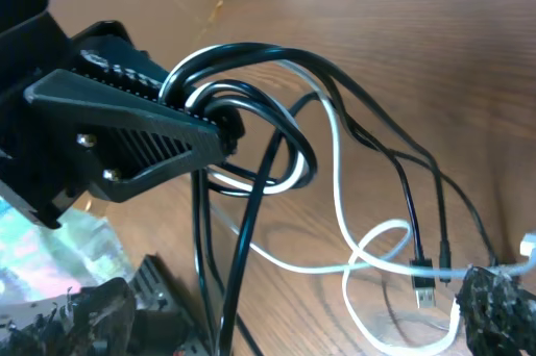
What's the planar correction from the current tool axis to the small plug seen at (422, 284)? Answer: right 12.7cm, down 14.5cm
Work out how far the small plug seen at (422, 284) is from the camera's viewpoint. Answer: 31.7cm
